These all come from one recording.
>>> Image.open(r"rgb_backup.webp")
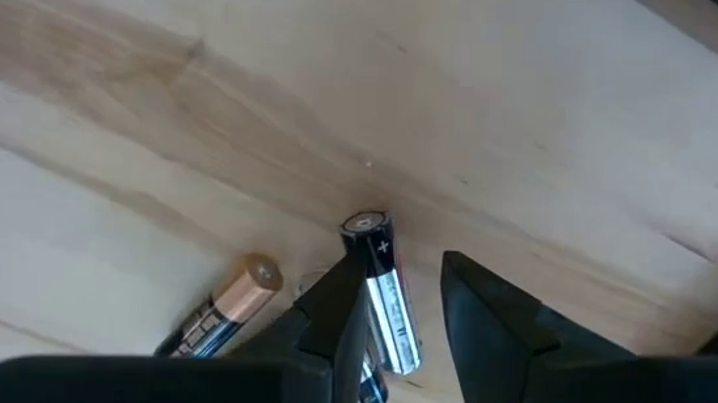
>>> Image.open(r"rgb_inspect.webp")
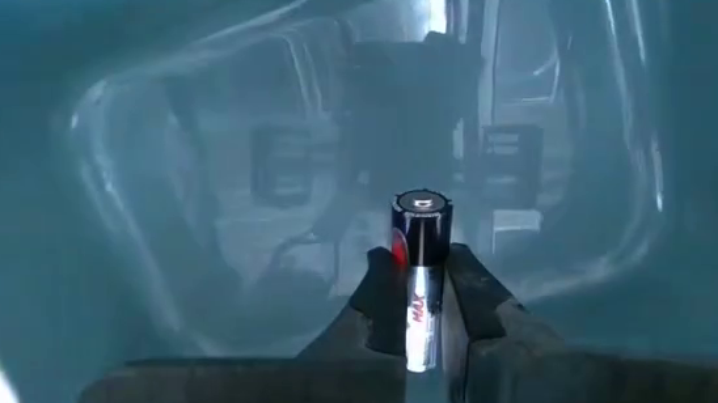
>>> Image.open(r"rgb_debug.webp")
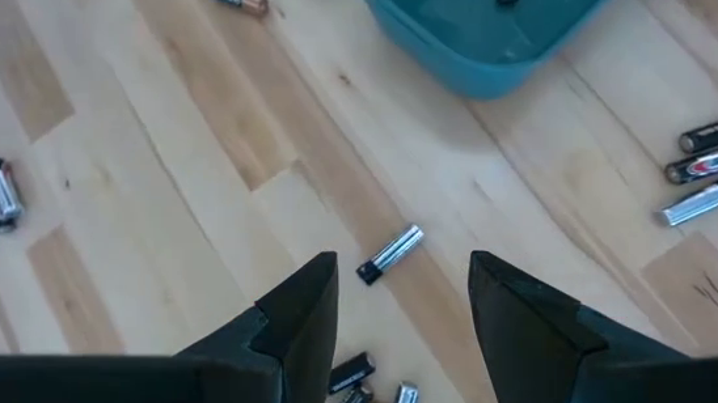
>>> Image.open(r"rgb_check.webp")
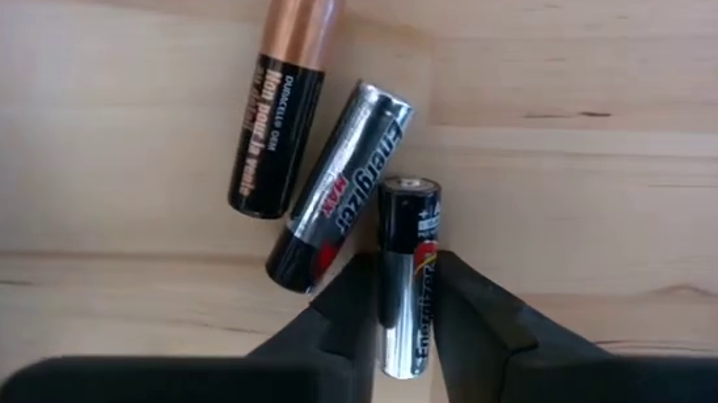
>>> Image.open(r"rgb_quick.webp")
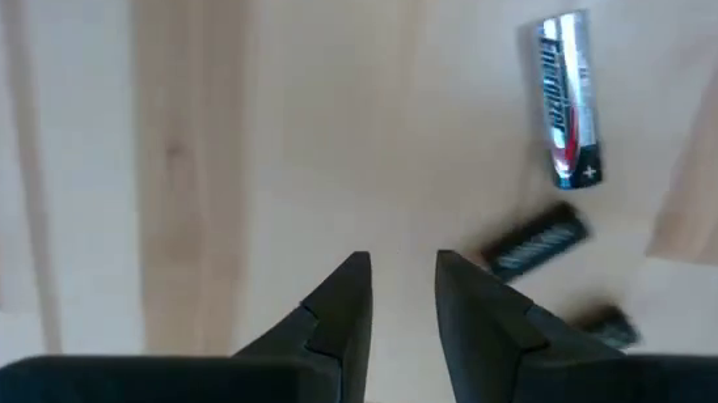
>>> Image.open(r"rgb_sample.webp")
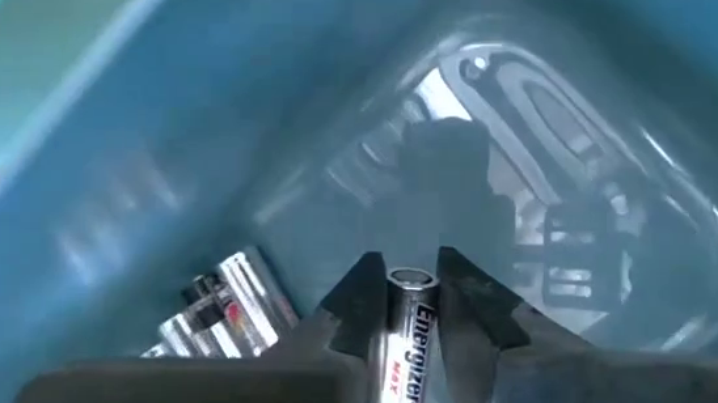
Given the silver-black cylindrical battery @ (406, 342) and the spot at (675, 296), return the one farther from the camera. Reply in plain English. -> The spot at (675, 296) is further away.
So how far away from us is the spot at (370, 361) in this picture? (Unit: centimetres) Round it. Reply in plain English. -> I'd say 7 centimeters.
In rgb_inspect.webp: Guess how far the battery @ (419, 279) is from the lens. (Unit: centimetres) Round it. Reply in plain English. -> Estimated at 9 centimeters.
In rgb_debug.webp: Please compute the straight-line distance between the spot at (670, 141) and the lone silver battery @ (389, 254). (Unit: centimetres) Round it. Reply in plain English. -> Approximately 19 centimeters.
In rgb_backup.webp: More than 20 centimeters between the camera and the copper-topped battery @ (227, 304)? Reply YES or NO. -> NO
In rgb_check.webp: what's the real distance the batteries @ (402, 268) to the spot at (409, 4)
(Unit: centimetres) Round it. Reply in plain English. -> It comes to 5 centimeters.
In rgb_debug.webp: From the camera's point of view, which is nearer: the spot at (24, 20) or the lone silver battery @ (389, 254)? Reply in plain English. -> It looks like the lone silver battery @ (389, 254) is nearer.
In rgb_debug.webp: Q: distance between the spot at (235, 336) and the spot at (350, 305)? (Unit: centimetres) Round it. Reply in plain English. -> Approximately 22 centimeters.
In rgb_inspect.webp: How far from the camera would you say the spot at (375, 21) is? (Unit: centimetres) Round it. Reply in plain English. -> Close to 13 centimeters.
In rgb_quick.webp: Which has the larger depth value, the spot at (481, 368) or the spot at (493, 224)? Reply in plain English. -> I think the spot at (493, 224).
